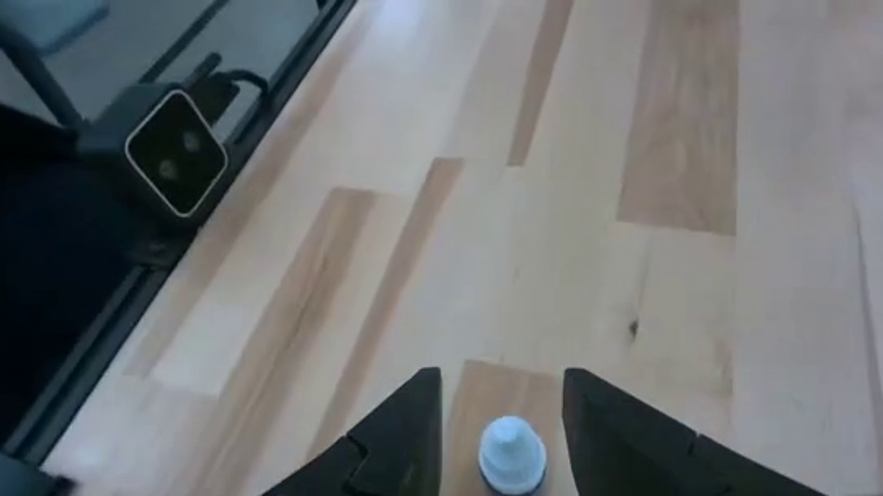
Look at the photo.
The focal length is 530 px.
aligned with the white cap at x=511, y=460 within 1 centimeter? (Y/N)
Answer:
N
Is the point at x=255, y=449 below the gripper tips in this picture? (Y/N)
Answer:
Y
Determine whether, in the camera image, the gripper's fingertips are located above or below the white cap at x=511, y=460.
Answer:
above
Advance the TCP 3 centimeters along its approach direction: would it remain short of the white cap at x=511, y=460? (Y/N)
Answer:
N
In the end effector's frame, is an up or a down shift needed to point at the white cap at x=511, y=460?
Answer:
down
